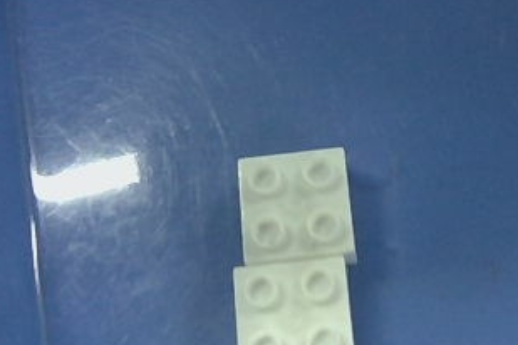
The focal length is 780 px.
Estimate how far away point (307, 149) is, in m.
0.26
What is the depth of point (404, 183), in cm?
25.1
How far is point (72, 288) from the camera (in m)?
0.24
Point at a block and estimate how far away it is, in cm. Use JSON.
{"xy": [294, 317], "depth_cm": 22.0}
